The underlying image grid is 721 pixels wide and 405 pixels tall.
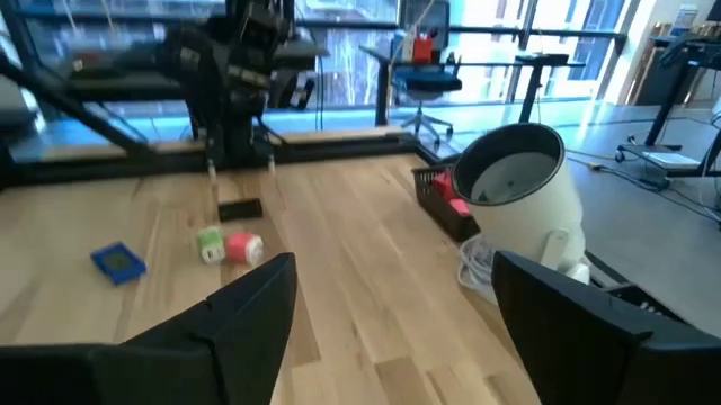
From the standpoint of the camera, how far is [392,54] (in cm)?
240.4

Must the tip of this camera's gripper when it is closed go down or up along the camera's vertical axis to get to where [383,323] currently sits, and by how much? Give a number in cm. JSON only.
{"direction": "down", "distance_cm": 10.8}

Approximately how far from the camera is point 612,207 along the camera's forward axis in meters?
2.425

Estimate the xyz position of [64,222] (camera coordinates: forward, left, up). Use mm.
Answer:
(500, 421, -28)

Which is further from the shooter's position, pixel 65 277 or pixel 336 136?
pixel 336 136

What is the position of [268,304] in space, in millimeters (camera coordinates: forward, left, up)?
(81, 22, -23)

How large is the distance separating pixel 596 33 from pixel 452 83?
7.988 feet

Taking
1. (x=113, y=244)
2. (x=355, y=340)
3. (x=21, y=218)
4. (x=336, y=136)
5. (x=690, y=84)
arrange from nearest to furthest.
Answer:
1. (x=355, y=340)
2. (x=113, y=244)
3. (x=21, y=218)
4. (x=336, y=136)
5. (x=690, y=84)

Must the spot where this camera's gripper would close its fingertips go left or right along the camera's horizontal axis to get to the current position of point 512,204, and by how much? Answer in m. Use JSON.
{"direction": "right", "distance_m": 0.115}

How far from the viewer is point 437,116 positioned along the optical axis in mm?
3772

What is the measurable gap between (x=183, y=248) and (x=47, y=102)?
321mm

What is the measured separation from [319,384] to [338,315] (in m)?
0.081

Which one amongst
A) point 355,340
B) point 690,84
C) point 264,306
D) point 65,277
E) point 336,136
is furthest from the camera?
point 690,84

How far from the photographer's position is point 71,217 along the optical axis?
20.13 inches

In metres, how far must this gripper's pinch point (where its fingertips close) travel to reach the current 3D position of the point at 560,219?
0.284

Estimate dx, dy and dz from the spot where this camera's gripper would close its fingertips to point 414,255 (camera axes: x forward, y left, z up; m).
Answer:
(0.375, -0.051, -0.053)

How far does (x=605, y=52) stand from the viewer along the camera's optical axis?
4.360 meters

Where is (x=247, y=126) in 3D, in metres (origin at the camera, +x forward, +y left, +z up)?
(0.670, 0.222, 0.140)

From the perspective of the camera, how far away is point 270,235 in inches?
19.90

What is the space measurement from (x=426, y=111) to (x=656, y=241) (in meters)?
2.314

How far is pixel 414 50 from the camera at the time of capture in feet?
7.684

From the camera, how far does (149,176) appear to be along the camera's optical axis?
631mm

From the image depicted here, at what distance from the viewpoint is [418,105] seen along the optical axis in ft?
11.925

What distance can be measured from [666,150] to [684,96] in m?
0.887

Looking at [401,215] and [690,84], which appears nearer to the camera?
[401,215]

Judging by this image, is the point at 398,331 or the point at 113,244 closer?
the point at 398,331

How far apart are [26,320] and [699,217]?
10.595ft
